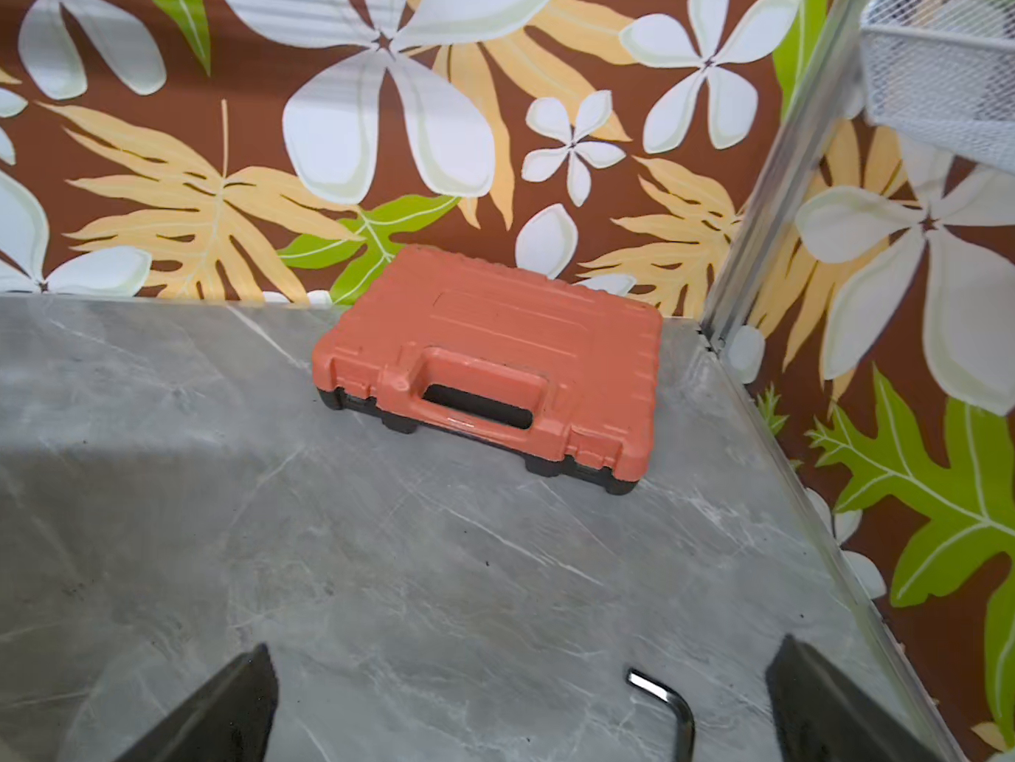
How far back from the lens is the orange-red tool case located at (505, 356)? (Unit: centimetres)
39.6 cm
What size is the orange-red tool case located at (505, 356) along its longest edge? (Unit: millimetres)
260 mm
